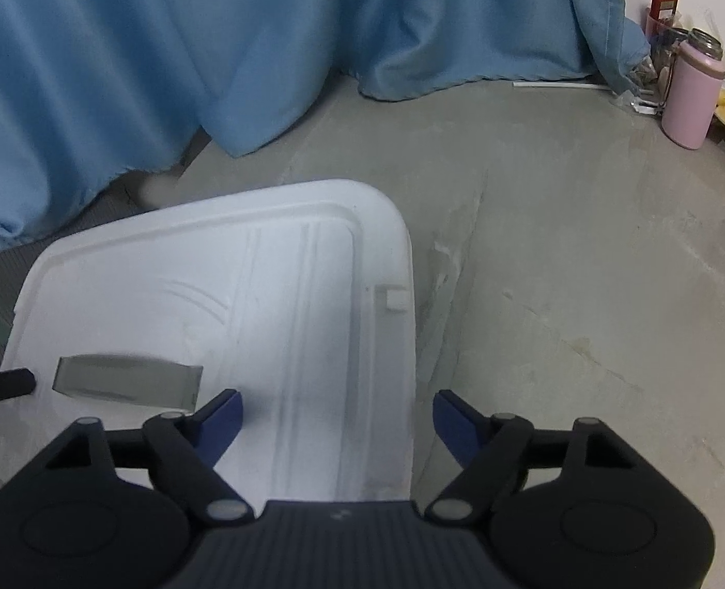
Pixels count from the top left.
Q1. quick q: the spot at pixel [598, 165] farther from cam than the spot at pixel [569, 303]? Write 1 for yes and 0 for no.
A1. 1

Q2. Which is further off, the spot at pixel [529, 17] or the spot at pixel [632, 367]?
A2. I'd go with the spot at pixel [529, 17].

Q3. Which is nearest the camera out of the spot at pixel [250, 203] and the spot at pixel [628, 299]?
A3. The spot at pixel [250, 203], it seems.

